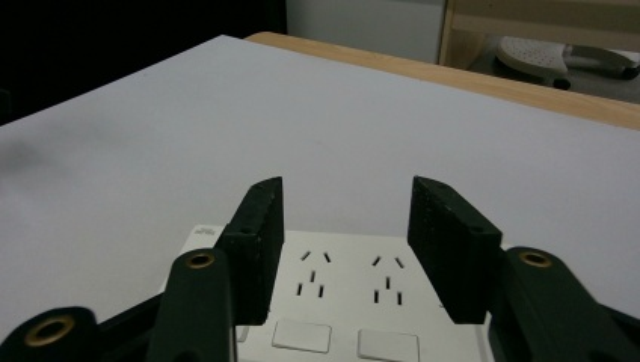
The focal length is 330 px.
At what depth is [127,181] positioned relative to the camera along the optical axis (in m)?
0.313

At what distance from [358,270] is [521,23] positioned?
134.9 centimetres

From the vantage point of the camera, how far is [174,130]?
14.71 inches

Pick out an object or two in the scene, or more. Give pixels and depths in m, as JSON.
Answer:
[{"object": "strip", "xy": [343, 302], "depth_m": 0.180}]

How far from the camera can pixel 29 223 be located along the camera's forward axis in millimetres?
282

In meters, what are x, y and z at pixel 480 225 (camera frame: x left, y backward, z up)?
(-0.037, -0.075, -0.010)

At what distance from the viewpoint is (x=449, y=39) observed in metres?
1.338

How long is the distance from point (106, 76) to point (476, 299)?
3.638 feet

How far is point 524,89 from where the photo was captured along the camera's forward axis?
0.397 metres

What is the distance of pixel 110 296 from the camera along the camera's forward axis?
222mm

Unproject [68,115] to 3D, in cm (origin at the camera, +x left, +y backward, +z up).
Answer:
(32.8, -42.6, 8.7)

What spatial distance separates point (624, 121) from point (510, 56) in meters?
1.465

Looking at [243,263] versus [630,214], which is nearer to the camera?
[243,263]

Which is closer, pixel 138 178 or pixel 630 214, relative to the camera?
pixel 630 214

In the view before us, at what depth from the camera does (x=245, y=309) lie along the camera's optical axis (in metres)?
0.077

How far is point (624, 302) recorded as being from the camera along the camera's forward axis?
0.190m

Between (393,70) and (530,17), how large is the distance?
3.313ft

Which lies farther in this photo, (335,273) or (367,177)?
(367,177)
